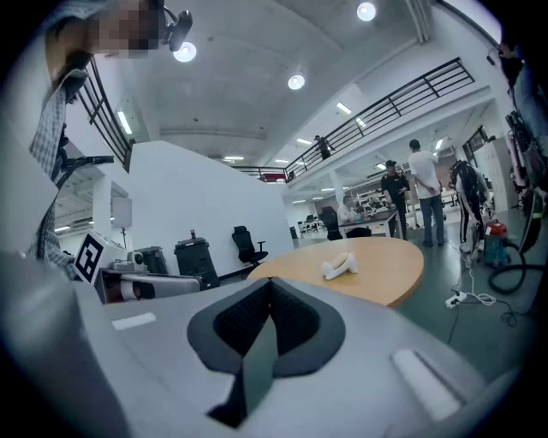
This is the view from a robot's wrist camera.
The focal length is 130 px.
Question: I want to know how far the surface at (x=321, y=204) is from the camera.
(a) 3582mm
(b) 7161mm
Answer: b

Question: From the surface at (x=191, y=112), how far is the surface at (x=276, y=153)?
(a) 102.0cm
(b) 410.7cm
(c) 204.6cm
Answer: b

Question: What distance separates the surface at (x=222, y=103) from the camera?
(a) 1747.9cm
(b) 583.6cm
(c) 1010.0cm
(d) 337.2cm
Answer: d

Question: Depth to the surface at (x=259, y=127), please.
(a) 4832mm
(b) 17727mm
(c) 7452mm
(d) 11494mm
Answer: a

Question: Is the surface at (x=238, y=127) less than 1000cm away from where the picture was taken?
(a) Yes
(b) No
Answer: a

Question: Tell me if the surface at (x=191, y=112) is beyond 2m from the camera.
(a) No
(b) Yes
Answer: b

